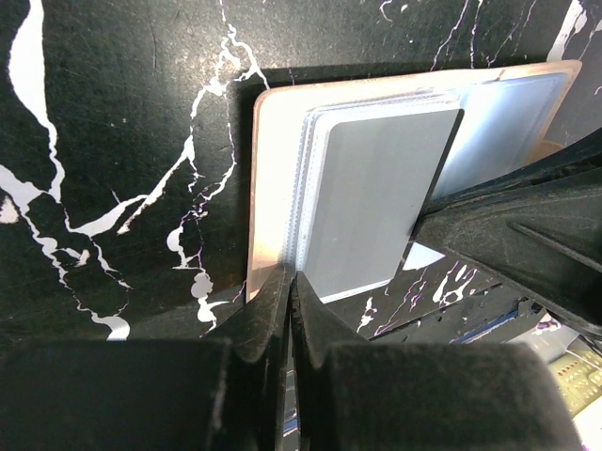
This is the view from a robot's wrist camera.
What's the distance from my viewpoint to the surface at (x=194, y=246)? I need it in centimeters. I'd say 13 centimeters.
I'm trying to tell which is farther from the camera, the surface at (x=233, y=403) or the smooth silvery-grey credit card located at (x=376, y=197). The smooth silvery-grey credit card located at (x=376, y=197) is the farther one.
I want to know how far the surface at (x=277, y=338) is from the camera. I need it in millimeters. 82 millimeters or so.
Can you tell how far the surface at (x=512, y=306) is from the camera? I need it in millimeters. It's about 360 millimeters away.
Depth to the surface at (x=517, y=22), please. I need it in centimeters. 14 centimeters from the camera.
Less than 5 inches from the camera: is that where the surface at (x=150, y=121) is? yes
